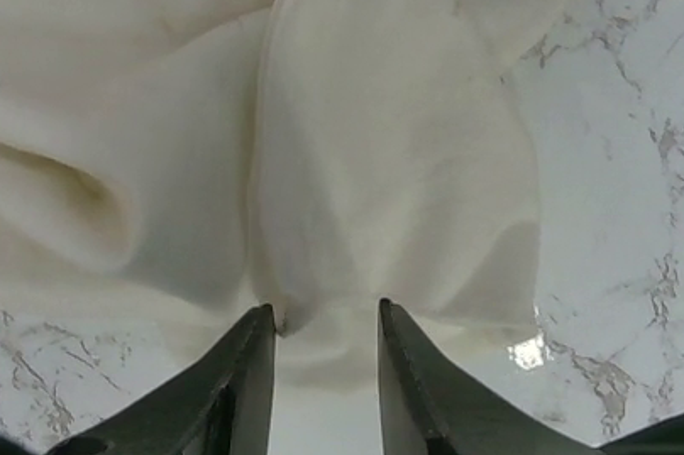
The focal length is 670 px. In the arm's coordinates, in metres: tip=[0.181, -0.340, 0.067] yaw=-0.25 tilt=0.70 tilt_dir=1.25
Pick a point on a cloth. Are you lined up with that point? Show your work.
Cloth: pixel (171, 78)
Where the gripper would land if lowered straight down: (315, 287)
Offset right in the image ≈ -0.034 m
Offset up in the image ≈ 0.055 m
Image right, in the arm's axes = (cos(yaw), sin(yaw)) = (cos(-0.25), sin(-0.25)) = (0.969, -0.247)
Image up, in the arm's axes = (-sin(yaw), cos(yaw)) = (0.247, 0.969)
Move = offset right × image right + offset up × image up = -0.034 × (0.969, -0.247) + 0.055 × (0.247, 0.969) = (-0.019, 0.062) m
Target = tip + move = (0.181, -0.340) + (-0.019, 0.062) = (0.162, -0.278) m
Length of the move = √((-0.019)² + 0.062²) = 0.065 m
Lined up (within 0.02 m)? 0.065 ≥ 0.02, so no
